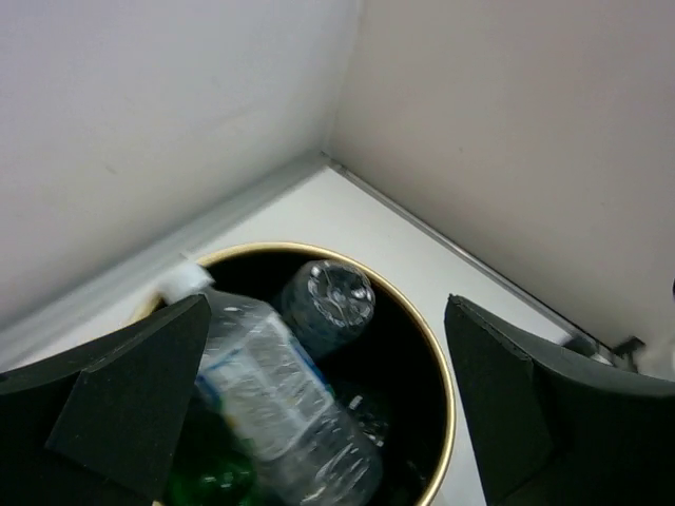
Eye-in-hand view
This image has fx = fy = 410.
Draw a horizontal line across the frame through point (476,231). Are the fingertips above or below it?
Below
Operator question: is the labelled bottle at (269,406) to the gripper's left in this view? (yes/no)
Yes
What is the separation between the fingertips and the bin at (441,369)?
Approximately 18.7 cm
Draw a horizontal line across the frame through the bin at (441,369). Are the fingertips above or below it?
Above
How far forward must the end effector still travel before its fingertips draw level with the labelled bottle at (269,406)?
Approximately 0.8 cm
